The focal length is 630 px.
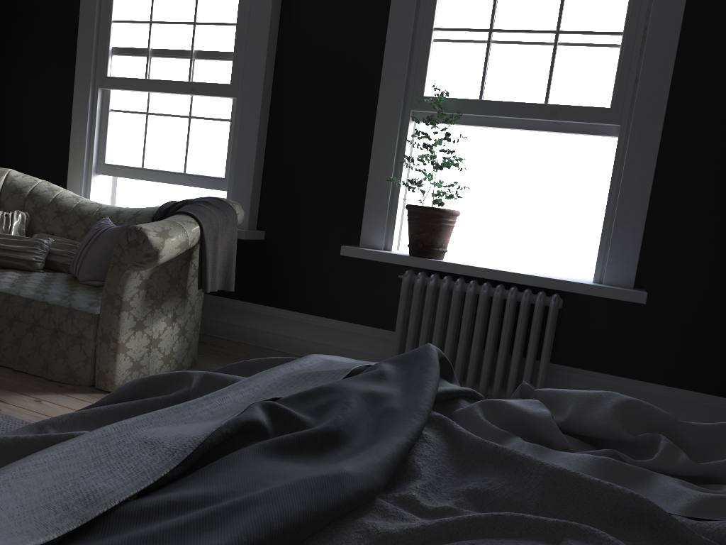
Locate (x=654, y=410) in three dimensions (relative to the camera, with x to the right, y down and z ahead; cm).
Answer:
(68, 29, 147)

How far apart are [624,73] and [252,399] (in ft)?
11.1

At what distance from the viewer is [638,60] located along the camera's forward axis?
3847mm

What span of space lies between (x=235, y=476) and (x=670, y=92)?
3.84m

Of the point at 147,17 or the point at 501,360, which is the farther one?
the point at 147,17

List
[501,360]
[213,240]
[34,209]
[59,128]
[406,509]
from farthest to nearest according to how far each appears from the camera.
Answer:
[59,128] > [34,209] > [501,360] > [213,240] > [406,509]

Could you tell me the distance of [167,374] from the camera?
5.29 feet

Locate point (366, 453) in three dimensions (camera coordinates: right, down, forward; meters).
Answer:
(0.01, 0.31, 1.17)

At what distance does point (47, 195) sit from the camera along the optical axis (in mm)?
4896

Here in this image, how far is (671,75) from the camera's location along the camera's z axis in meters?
3.75

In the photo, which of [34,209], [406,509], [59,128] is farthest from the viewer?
[59,128]

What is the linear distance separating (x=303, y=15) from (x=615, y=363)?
3336mm

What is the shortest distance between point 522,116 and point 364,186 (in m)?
1.22

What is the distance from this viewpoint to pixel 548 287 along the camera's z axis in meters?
3.93

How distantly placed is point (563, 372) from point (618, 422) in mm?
2847

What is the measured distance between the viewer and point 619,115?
3.89 metres

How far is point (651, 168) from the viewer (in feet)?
12.5

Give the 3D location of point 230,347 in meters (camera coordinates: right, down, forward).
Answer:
(-1.02, 0.48, 4.85)

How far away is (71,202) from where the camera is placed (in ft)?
16.0

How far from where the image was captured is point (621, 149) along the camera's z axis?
3894 millimetres

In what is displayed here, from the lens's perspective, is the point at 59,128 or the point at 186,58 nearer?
the point at 186,58

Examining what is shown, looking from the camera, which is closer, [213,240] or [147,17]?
[213,240]

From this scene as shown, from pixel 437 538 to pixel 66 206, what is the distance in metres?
4.63
